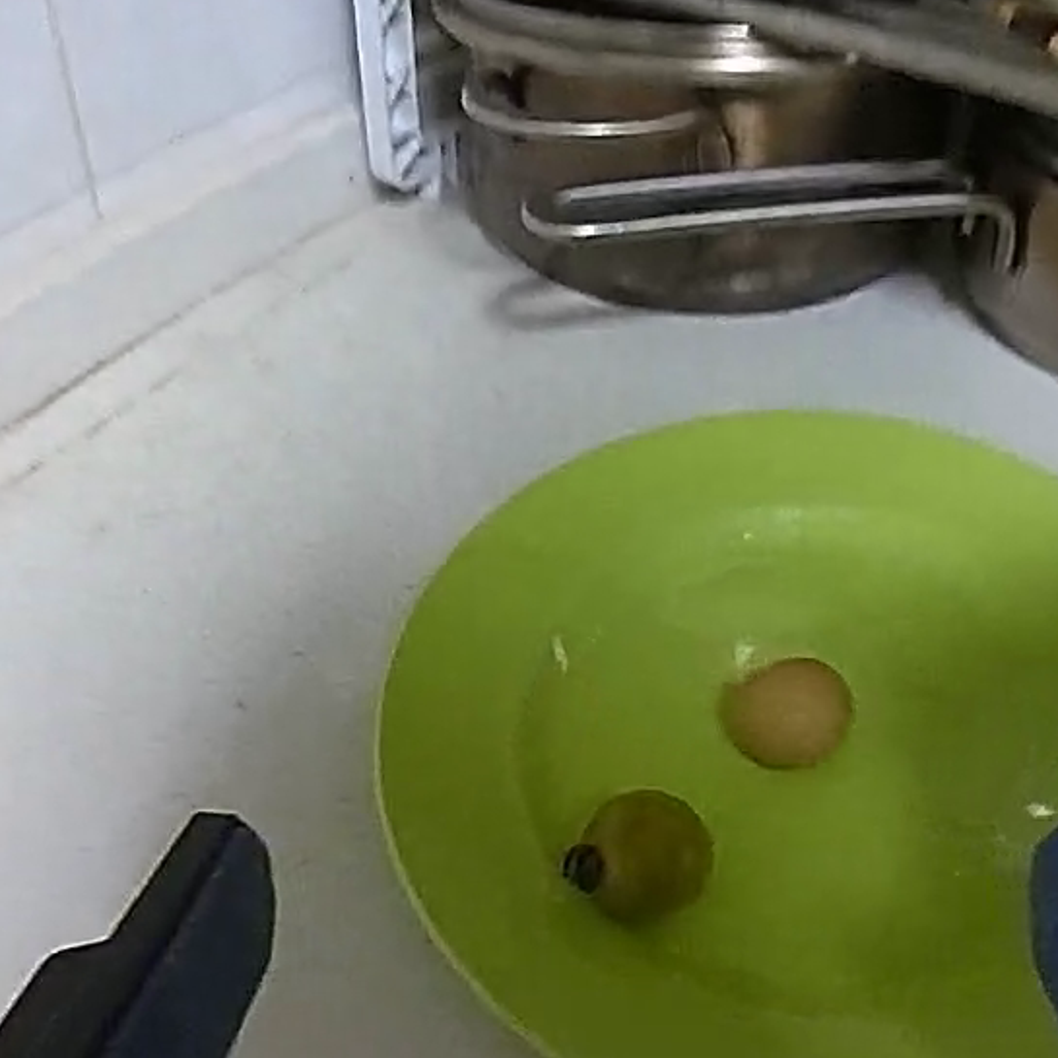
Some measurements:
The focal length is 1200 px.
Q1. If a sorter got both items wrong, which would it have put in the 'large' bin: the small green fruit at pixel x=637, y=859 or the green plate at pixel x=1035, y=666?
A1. the small green fruit

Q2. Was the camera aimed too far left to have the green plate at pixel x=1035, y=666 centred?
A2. yes

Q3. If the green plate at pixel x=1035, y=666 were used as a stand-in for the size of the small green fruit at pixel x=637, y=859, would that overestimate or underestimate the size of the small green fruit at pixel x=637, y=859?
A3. overestimate

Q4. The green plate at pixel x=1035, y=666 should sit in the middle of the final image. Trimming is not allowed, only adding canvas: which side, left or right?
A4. right

